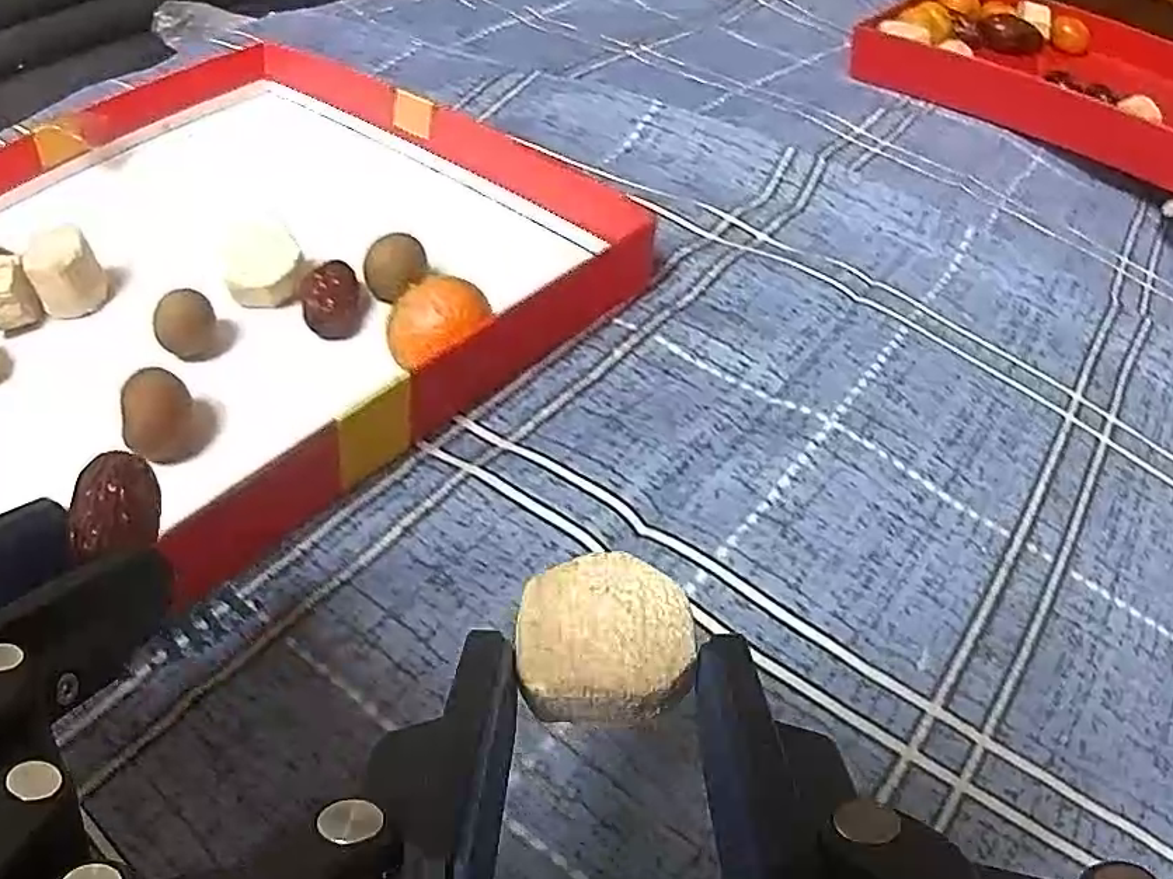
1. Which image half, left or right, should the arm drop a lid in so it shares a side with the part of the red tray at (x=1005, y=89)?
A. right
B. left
A
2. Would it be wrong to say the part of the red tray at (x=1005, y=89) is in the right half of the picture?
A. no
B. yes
A
